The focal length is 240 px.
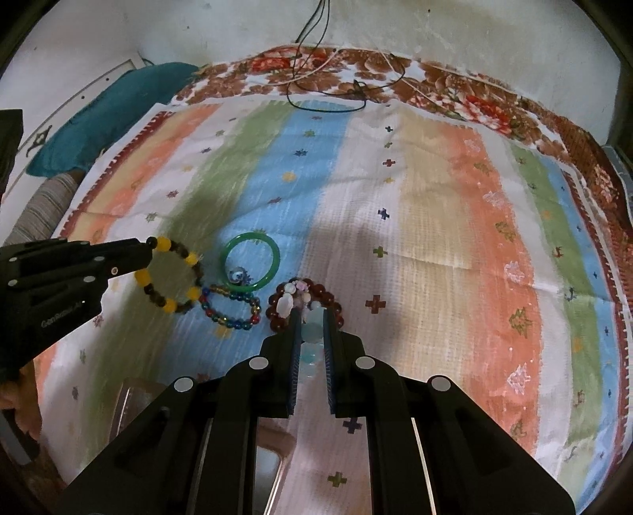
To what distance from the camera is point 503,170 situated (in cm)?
34.7

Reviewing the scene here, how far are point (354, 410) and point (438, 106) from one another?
662mm

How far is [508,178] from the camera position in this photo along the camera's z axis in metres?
0.337

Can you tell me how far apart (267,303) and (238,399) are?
18.0 centimetres

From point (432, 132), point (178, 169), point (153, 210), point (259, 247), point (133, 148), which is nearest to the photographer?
point (259, 247)

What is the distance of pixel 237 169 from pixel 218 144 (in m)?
0.108

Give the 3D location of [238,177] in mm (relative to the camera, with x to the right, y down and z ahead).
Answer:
(-119, -124, 344)

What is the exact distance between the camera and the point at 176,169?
0.373 m

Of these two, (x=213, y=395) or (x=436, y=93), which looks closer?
(x=213, y=395)

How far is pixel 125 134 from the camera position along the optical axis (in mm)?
483

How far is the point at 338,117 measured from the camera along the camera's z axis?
0.427 metres

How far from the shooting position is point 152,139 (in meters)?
0.463

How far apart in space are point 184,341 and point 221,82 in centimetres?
75.7

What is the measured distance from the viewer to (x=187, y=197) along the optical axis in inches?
12.99

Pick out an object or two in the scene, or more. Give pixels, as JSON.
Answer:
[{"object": "teal cushion", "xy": [107, 115]}, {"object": "multicoloured bead bracelet", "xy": [232, 307]}, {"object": "yellow-and-dark bead bracelet", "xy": [170, 275]}]

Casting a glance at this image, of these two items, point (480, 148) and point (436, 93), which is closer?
point (480, 148)

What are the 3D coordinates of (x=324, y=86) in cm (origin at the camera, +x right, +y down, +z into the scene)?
(2.2, -45.0, 52.4)

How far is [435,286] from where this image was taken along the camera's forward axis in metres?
0.234
